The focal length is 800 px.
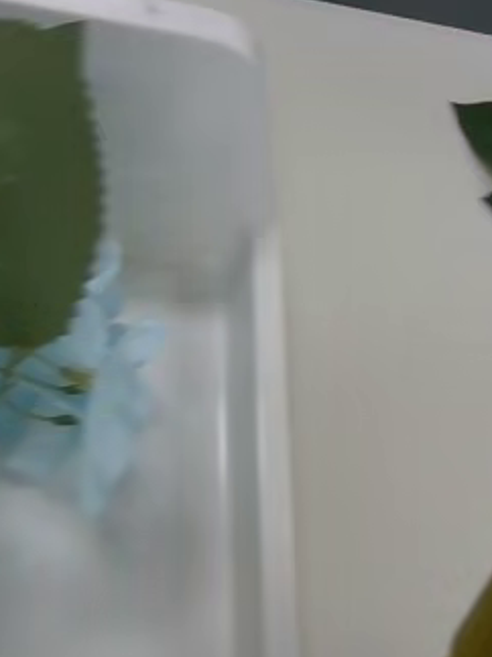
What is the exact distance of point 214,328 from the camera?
350mm

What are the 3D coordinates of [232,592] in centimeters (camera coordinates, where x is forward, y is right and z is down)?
(29.5, -0.5, 10.1)

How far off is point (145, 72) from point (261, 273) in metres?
0.09

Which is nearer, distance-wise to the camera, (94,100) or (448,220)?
(94,100)

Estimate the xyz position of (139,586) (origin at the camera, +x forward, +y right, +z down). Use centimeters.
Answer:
(28.9, -4.0, 9.7)

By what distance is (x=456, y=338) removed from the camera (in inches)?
15.35

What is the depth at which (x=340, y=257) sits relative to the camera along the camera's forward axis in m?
0.39

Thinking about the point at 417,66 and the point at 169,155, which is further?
the point at 417,66

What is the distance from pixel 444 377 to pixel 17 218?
0.771 feet

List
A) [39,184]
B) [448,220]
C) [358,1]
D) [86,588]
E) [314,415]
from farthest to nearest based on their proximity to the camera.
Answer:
[358,1], [448,220], [314,415], [86,588], [39,184]

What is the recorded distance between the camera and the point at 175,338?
0.34 metres

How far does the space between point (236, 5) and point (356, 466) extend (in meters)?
0.26

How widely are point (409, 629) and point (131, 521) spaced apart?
0.12 m

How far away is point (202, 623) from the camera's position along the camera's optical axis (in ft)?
0.95

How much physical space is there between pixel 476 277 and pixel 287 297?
0.343 feet

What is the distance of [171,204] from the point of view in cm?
32.5

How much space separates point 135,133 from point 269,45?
0.580 ft

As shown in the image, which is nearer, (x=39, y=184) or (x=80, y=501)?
(x=39, y=184)

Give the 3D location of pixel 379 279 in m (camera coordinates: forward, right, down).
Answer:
(0.394, 0.065, -0.023)

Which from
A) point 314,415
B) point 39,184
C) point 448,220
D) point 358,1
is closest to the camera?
point 39,184

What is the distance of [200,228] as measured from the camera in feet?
1.10

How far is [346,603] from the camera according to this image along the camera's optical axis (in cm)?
31.4

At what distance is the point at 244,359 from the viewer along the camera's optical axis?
32.3 centimetres
